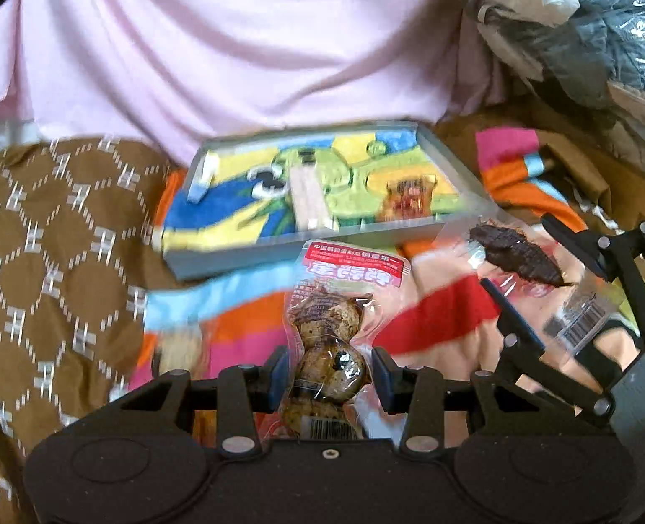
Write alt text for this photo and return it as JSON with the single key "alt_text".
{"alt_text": "Black gripper jaws in front of a clear vacuum-sealed food packet, with a tray with a colorful cartoon design and patterned fabrics behind."}
is the point at (460, 194) further away than 48 centimetres from cam
no
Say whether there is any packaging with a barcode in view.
Yes, a barcode label is visible on some of the packaging.
Okay, the striped blanket at (244, 321) versus the point at (452, 132): which one's closer to the camera?
the striped blanket at (244, 321)
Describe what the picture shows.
Black gripper jaws are in front of a clear sealed packet of brown food with a red label, with other packets, a gray-rimmed tray with a cartoon design, and striped, brown patterned and pink fabrics around it.
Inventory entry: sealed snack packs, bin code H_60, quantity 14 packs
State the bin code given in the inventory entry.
The bin code is H_60.
